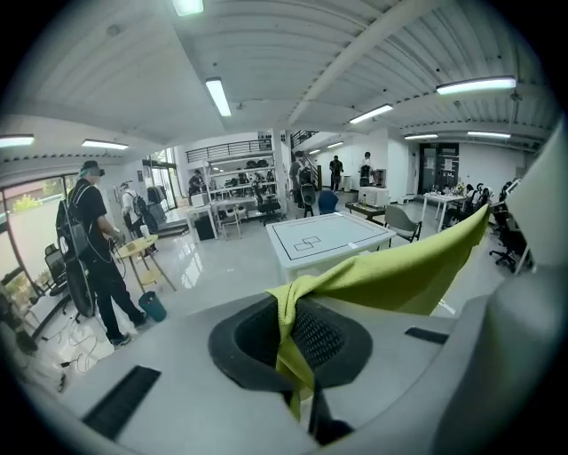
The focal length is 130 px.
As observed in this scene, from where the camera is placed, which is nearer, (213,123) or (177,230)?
(213,123)

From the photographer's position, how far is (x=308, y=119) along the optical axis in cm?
369.4

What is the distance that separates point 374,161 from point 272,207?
458.7 cm

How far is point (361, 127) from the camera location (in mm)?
4078

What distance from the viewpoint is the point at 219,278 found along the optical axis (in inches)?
70.55

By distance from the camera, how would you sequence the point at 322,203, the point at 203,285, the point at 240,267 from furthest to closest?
the point at 322,203, the point at 240,267, the point at 203,285

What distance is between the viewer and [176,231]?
142.85 inches

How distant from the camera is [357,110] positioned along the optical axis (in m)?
2.756

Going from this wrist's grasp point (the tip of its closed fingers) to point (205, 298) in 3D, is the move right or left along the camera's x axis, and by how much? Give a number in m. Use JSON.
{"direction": "left", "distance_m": 1.000}

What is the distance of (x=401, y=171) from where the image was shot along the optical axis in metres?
4.306

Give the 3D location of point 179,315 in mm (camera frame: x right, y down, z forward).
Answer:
(-1220, 1040, 1168)

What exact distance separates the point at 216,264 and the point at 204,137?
3782 millimetres

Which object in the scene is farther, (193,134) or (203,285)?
(193,134)

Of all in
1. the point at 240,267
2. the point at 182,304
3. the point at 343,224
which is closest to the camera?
the point at 343,224

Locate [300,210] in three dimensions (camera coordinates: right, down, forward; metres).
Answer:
(0.285, -0.282, 2.328)

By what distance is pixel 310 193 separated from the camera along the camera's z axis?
2717 millimetres

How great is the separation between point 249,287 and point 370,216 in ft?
6.416

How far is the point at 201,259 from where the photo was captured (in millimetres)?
2272

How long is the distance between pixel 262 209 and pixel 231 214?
1077 millimetres

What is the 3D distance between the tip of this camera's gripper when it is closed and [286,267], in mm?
550

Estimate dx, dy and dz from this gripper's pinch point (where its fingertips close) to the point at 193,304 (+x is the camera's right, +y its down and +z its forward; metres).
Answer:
(-1.130, 0.911, 1.227)

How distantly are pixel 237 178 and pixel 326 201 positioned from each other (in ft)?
10.246

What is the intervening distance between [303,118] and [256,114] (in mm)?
1554

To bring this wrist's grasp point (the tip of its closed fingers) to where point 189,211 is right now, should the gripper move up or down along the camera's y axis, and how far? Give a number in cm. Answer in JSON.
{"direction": "up", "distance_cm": 38.8}

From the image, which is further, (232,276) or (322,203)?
(322,203)

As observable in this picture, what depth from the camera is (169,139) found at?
296.4 centimetres

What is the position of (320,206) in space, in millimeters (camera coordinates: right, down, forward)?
(802, -430, 2867)
